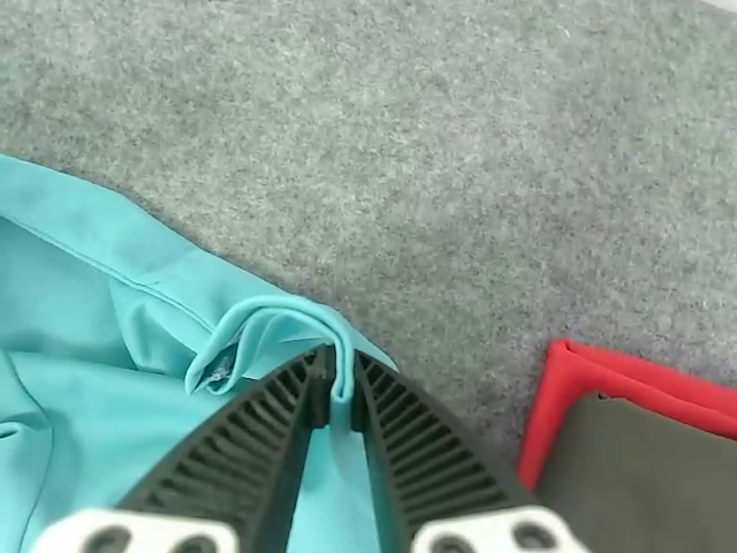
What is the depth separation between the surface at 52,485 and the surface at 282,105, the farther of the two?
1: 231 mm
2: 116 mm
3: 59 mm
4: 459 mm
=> 3
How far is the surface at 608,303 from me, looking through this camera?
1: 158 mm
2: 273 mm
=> 2
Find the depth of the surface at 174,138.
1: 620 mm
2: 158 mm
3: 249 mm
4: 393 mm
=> 3
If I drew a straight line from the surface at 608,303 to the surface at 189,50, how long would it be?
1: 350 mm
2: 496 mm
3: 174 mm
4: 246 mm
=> 4
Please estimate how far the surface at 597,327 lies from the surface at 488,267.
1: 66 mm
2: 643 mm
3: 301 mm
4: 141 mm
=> 1
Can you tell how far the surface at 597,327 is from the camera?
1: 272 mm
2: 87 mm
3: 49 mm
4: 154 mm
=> 1
